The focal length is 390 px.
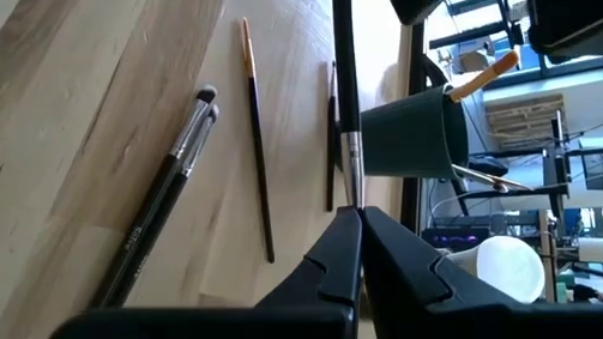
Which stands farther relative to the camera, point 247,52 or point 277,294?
point 247,52

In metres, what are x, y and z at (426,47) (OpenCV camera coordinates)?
(0.188, -0.185, 0.566)

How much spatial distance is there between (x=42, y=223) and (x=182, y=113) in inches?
3.53

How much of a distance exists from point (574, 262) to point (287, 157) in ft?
10.203

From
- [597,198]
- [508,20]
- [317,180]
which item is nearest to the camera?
[317,180]

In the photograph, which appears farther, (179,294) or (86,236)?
(179,294)

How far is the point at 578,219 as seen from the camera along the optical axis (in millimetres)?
3304

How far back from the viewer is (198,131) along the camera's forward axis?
23.1cm

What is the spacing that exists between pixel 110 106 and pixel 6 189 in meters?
0.057

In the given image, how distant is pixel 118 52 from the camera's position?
19.7cm

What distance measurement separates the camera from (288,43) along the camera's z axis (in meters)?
0.316

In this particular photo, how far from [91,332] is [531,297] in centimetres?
33.5

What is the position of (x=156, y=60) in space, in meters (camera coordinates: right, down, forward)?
(-0.079, -0.060, 0.215)

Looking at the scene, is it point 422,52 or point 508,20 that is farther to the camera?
point 508,20

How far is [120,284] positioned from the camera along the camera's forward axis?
187 millimetres

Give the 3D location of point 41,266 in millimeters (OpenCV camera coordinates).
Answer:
(-104, 39, 164)

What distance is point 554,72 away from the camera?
4.533 m

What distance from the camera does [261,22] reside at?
11.42 inches

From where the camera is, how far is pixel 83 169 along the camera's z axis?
18.0 cm

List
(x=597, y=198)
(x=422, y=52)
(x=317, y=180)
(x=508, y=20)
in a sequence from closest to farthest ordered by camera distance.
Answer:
(x=317, y=180), (x=422, y=52), (x=508, y=20), (x=597, y=198)

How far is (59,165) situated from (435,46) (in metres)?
3.384

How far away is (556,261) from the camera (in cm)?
260.3
